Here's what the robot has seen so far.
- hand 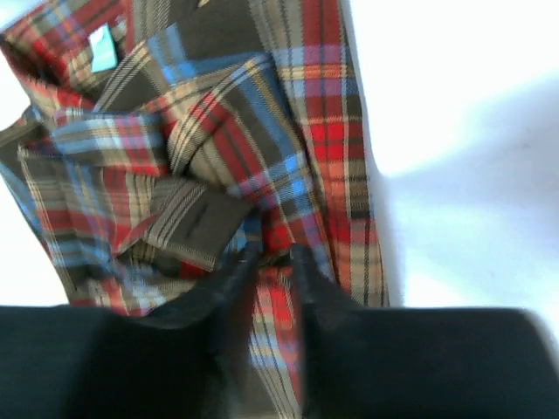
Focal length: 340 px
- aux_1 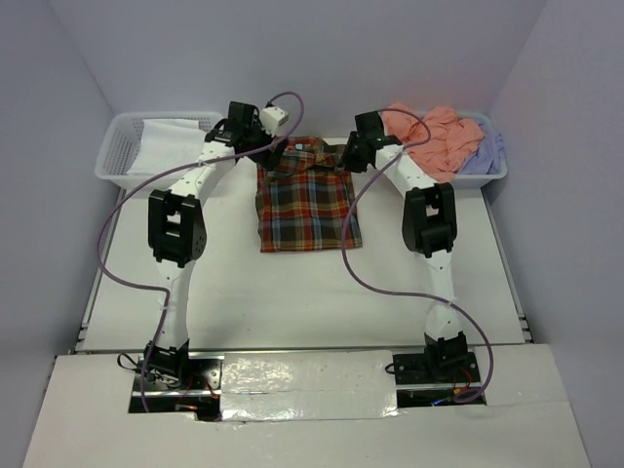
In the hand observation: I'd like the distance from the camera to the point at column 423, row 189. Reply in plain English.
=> From where the picture was taken, the point at column 423, row 189 is about 6.3 in away.
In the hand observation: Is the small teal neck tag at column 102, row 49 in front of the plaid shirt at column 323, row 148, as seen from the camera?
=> no
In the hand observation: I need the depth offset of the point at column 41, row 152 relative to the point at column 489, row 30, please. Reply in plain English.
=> The front-to-back separation from the point at column 489, row 30 back to the point at column 41, row 152 is 4.2 in.
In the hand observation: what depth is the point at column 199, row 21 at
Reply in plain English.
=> The range from the camera to the point at column 199, row 21 is 6.8 in.
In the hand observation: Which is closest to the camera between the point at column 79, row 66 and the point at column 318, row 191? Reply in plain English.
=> Depth-wise, of the point at column 79, row 66 and the point at column 318, row 191, the nearer is the point at column 318, row 191.
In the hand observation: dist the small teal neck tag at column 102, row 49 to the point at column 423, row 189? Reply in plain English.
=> The distance separating the small teal neck tag at column 102, row 49 and the point at column 423, row 189 is roughly 8.7 in.
